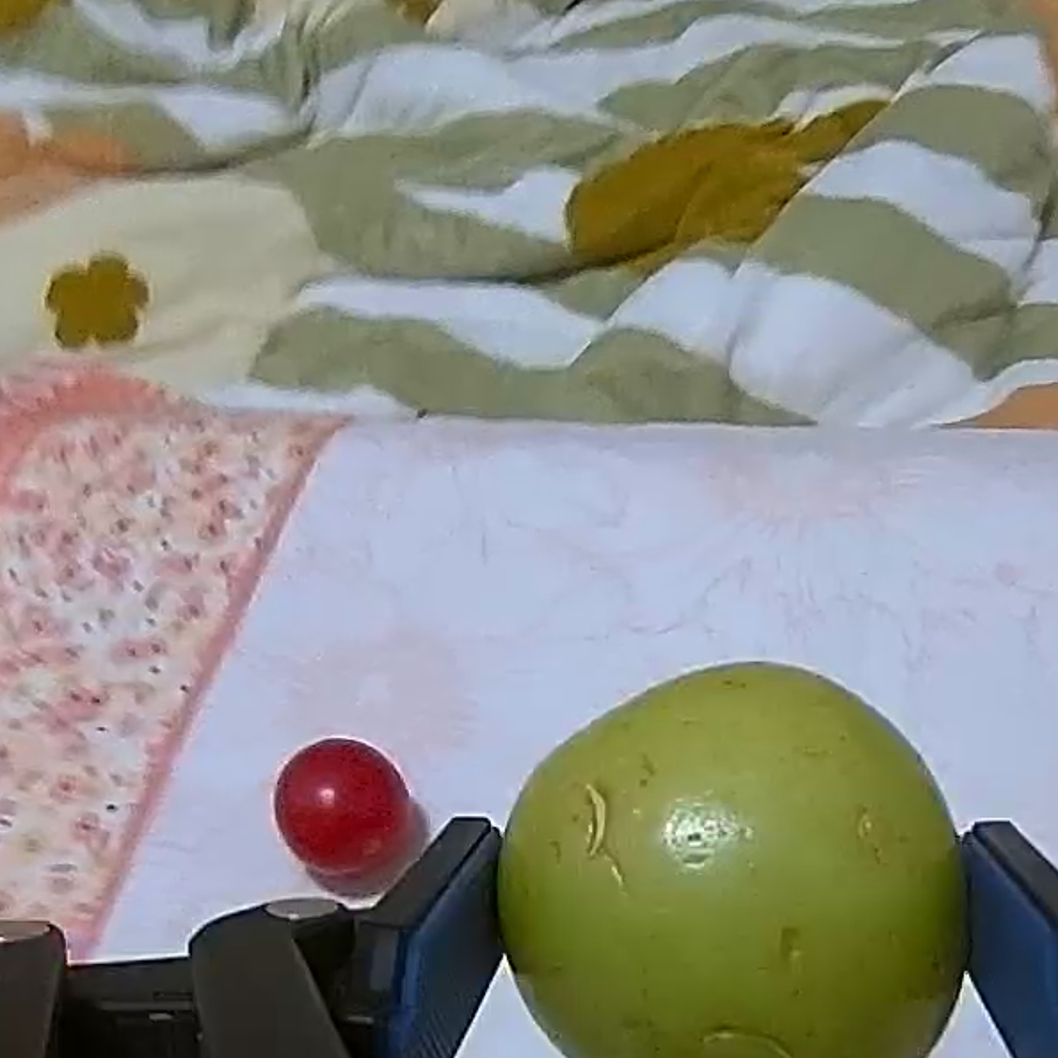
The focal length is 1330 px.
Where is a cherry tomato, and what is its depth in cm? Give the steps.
Position in the image: (344, 799)
Endpoints: (343, 738), (343, 877)
Size in pixels = 877 - 738 = 139 px
True size ~ 3.2 cm
Depth = focal length * true size / size in pixels = 1330 * 3.2 / 139 = 30.6 cm
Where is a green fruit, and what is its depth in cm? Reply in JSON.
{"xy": [728, 879], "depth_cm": 11.9}
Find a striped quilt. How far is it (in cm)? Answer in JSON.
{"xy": [591, 123], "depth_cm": 85.1}
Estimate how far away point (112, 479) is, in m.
0.397
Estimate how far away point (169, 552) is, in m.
0.374
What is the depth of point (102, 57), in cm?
93.0
